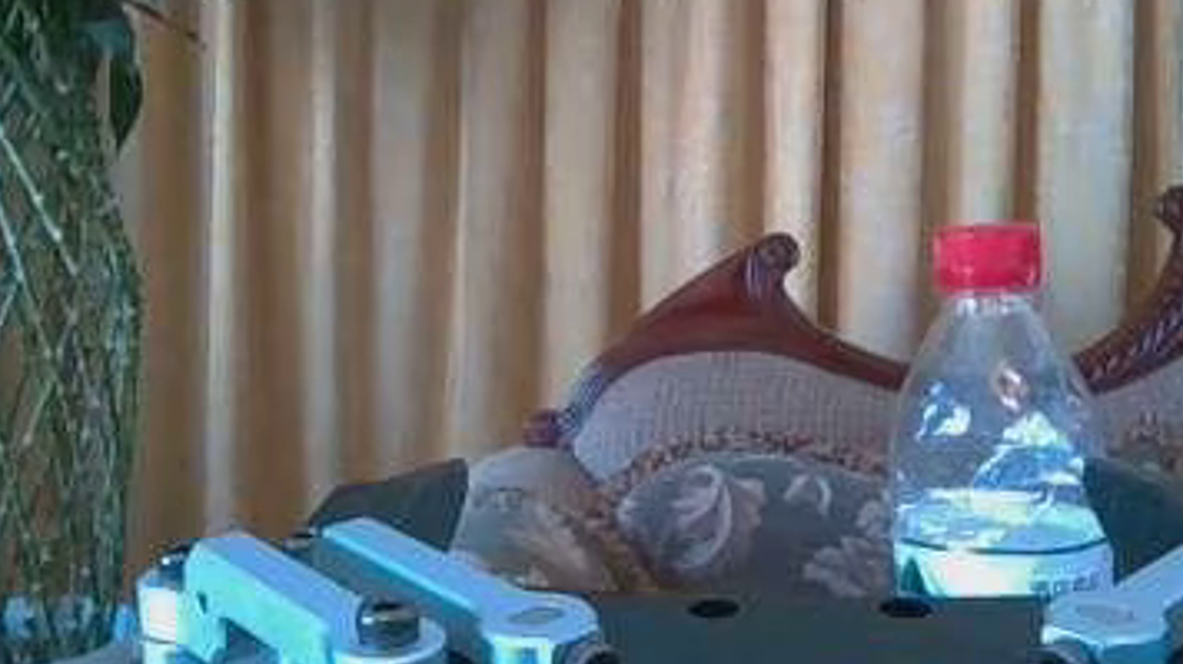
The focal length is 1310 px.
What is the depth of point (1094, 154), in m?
2.278
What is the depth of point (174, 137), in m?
2.426
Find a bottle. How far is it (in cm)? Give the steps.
Pixel: (991, 433)
Endpoints: (900, 416), (1089, 406)
Size in the image = √((1089 - 900)² + (416 - 406)²) = 189 px
Physical size ≈ 5.8 cm
Distance from the camera = focal length · physical size / size in the image = 1310 · 5.8 / 189 = 40.2 cm
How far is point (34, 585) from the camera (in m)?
1.844
